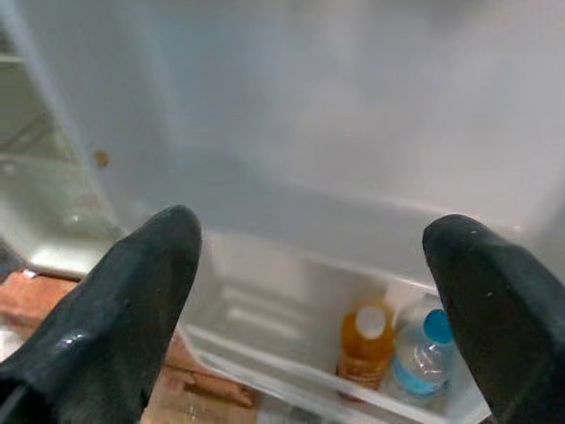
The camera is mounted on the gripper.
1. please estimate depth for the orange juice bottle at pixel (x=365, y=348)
~38.6 cm
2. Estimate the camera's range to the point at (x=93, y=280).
~6.3 cm
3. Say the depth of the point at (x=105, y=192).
~28.9 cm
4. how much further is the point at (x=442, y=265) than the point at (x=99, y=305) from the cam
~3.3 cm
